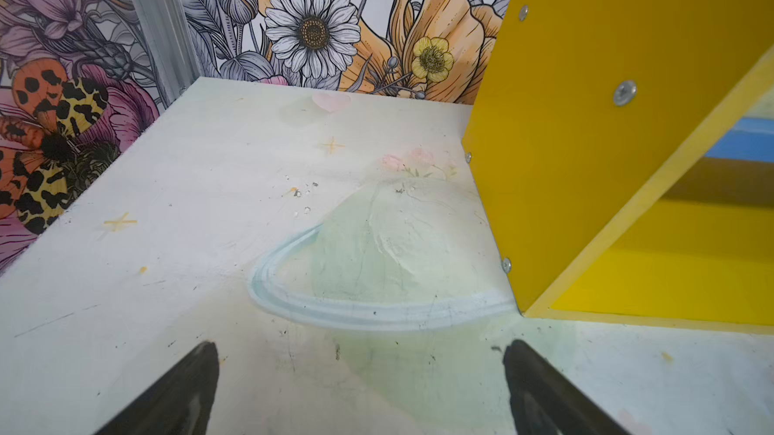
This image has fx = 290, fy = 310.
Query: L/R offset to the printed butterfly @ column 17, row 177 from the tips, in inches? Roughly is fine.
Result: Maybe 11 inches to the left.
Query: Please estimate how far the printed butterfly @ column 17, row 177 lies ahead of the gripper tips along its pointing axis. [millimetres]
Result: About 167 millimetres along the axis.
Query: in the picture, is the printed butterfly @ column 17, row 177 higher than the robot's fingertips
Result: Yes.
